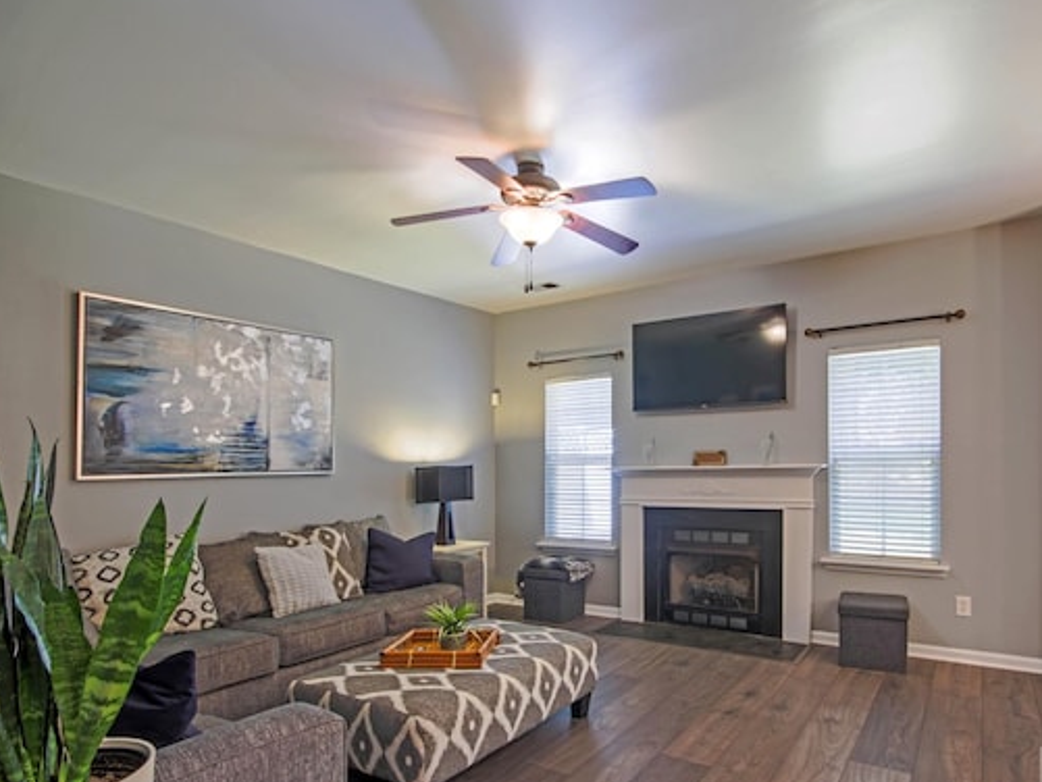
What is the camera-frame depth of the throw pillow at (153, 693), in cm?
145.1
